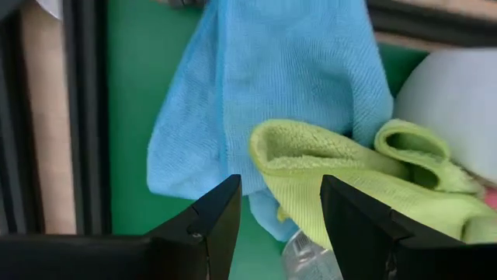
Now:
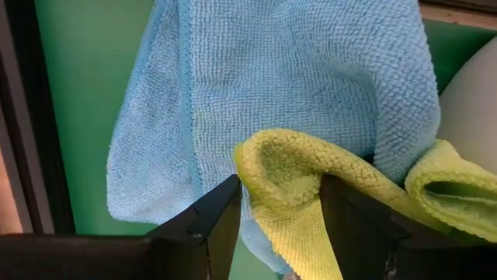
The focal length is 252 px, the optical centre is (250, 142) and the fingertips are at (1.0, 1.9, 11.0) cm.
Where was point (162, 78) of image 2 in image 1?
[197, 82]
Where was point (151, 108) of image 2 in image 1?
[187, 104]
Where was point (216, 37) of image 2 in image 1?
[241, 50]
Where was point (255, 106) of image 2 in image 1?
[269, 98]
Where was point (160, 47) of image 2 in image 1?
[197, 58]
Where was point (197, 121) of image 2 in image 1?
[227, 110]
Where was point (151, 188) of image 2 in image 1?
[185, 165]
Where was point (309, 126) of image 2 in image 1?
[308, 111]
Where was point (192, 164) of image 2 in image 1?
[221, 142]
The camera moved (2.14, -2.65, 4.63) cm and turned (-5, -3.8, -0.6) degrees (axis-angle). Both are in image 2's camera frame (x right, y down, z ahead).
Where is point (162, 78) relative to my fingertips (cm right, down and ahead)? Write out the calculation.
Match in image 1: (197, 82)
Lens distortion: small
Corrected for the turn = (197, 82) rotated by (5, 3.8, 0.6) degrees = (214, 59)
Shift in x = 214 − 162 = 52 px
Pixels from centre = 214 − 250 = -36 px
Depth = (focal length × move right − pixels from centre × move ahead) ÷ shift = (252 × 2.14 − (-36) × 4.63) ÷ 52 = (539.28 − (-166.68)) ÷ 52 = 705.96 ÷ 52 = 13.6 cm
Right of the camera = (x − centre x) × depth ÷ focal length = (162 − 250) × 13.6 ÷ 252 = -4.7 cm
Down from the camera = (y − centre y) × depth ÷ focal length = (78 − 142) × 13.6 ÷ 252 = -3.5 cm
Offset = (right, down, depth) − fingertips = (-4.7, -3.5, 13.6) − (1.0, 1.9, 11.0) = (-5.7, -5.4, 2.6) cm
Between the fingers? no
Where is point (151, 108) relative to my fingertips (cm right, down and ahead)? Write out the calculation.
Match in image 1: (187, 104)
Lens distortion: small
Corrected for the turn = (187, 104) rotated by (5, 3.8, 0.6) degrees = (204, 81)
Shift in x = 204 − 151 = 53 px
Pixels from centre = 204 − 250 = -46 px
Depth = (focal length × move right − pixels from centre × move ahead) ÷ shift = (252 × 2.14 − (-46) × 4.63) ÷ 53 = (539.28 − (-212.98)) ÷ 53 = 752.26 ÷ 53 = 14.2 cm
Right of the camera = (x − centre x) × depth ÷ focal length = (151 − 250) × 14.2 ÷ 252 = -5.6 cm
Down from the camera = (y − centre y) × depth ÷ focal length = (108 − 142) × 14.2 ÷ 252 = -1.9 cm
Offset = (right, down, depth) − fingertips = (-5.6, -1.9, 14.2) − (1.0, 1.9, 11.0) = (-6.6, -3.8, 3.2) cm
Between the fingers? no
